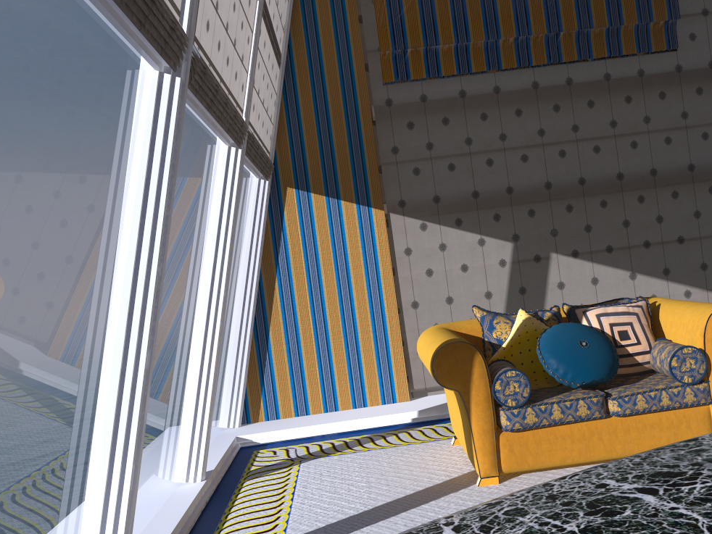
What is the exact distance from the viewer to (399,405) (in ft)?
18.1

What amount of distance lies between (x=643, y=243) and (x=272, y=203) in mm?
3327

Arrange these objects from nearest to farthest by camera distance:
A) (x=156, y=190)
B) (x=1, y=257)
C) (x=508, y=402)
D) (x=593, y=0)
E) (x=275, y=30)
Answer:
(x=156, y=190)
(x=508, y=402)
(x=275, y=30)
(x=593, y=0)
(x=1, y=257)

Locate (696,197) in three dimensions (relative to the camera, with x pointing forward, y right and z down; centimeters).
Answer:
(571, 307, -63)

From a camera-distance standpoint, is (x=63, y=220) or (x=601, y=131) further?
(x=63, y=220)

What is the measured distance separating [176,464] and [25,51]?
760 inches

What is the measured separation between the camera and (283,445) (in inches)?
199

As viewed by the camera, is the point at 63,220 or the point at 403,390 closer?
the point at 403,390

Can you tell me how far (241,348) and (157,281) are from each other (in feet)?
9.68

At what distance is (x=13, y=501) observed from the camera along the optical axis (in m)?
21.0

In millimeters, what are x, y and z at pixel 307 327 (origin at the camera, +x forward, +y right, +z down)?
(5616, -419, 525)

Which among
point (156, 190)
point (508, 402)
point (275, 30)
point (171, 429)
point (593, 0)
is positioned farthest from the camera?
point (171, 429)

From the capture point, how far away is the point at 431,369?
3559 mm

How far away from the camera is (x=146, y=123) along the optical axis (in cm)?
257

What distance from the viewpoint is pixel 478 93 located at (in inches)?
224

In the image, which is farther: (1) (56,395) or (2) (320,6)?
(1) (56,395)

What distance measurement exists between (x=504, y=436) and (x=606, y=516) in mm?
3198

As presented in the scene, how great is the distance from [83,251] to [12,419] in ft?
19.6

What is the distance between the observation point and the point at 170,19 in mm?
2341

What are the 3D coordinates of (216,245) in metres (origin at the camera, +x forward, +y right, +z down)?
(4.09, -0.88, -0.14)

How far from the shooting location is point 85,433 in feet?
73.2

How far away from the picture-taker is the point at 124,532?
8.48 feet

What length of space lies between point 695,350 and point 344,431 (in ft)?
8.94
